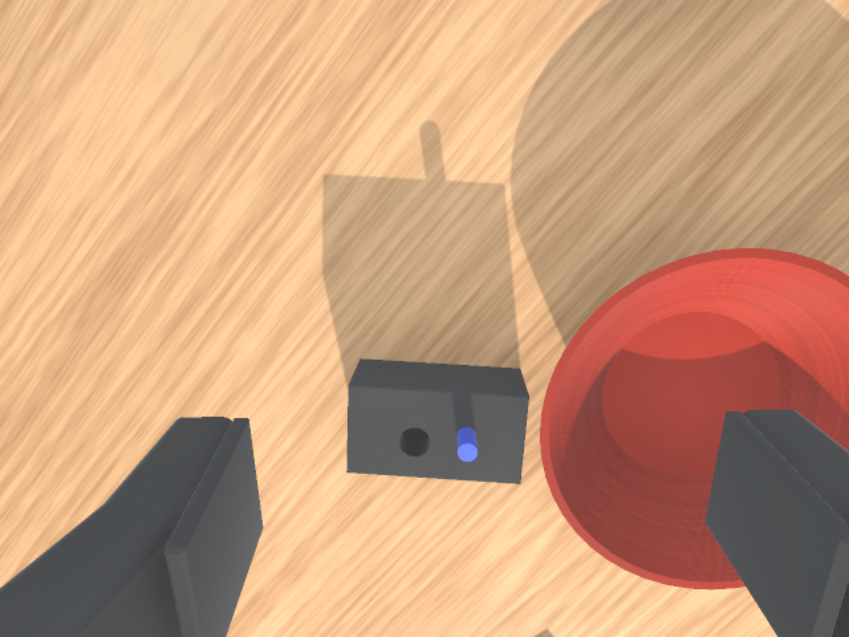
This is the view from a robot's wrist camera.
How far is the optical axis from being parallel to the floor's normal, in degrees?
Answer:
15
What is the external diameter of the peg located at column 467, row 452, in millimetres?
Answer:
7
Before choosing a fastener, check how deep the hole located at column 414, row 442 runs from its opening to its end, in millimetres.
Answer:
13
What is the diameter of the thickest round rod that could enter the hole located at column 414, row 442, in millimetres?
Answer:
12
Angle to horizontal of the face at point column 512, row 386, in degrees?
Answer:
90
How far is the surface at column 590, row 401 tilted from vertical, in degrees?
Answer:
40
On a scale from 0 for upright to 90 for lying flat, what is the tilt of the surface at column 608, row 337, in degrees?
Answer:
39
